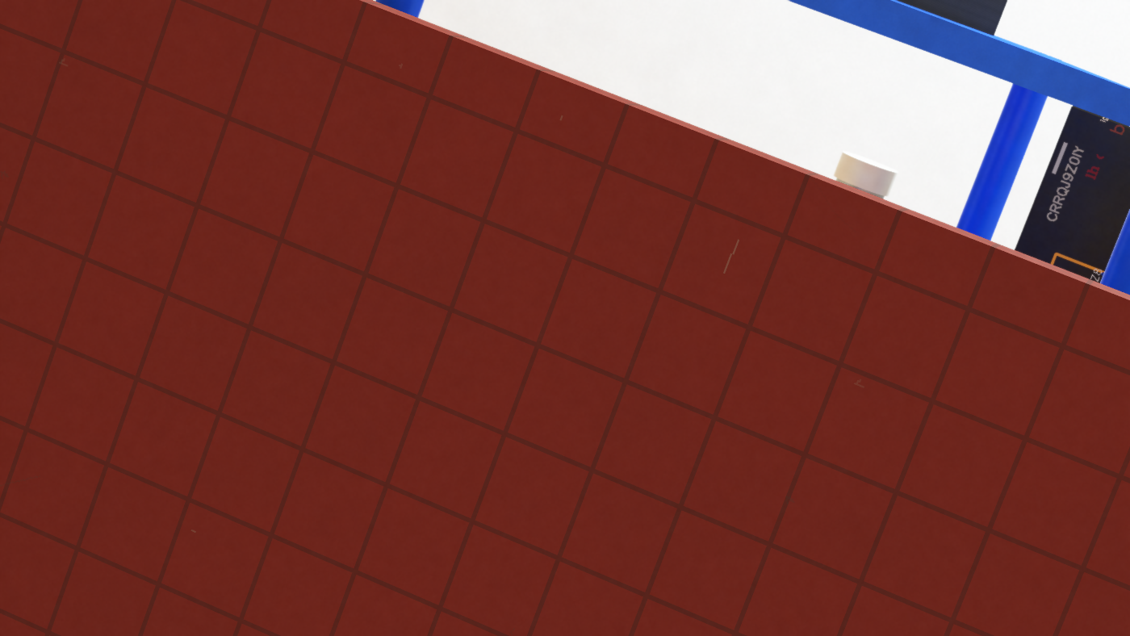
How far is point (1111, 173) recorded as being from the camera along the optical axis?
1319mm

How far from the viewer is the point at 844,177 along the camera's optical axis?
1427 mm

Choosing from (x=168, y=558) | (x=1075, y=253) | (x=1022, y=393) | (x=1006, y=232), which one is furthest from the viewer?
(x=1006, y=232)

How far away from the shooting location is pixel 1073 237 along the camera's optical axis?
132.5 cm

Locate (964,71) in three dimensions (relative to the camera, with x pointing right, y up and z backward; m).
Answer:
(0.573, 0.353, -4.080)

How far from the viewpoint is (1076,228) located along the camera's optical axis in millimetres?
1325

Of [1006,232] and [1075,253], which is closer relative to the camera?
[1075,253]

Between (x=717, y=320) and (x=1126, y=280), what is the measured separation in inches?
9.07

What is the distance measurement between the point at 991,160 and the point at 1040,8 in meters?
2.936

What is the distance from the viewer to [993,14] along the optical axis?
43.77 inches

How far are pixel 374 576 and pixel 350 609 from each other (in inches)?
0.52

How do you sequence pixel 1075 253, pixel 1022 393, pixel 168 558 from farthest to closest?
pixel 1075 253
pixel 168 558
pixel 1022 393

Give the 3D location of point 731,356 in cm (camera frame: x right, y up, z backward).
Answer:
(5.0, -1.2, -86.2)

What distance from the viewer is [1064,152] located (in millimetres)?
1325

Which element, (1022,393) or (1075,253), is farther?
(1075,253)

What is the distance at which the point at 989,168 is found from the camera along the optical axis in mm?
1198

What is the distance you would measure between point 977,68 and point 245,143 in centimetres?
27.7

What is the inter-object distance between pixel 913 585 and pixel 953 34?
0.241 metres

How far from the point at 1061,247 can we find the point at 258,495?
1.791ft

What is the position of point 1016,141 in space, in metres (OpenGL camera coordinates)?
(0.190, 0.074, -1.195)

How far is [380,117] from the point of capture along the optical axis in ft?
2.895

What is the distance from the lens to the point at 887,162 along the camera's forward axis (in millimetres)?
4099
